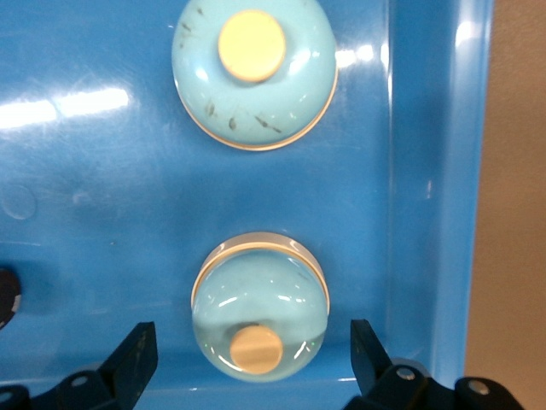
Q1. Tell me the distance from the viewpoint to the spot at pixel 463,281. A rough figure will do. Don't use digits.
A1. Thirteen centimetres

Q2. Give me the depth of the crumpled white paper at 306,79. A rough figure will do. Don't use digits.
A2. Not in the image

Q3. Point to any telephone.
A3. No telephone in this image

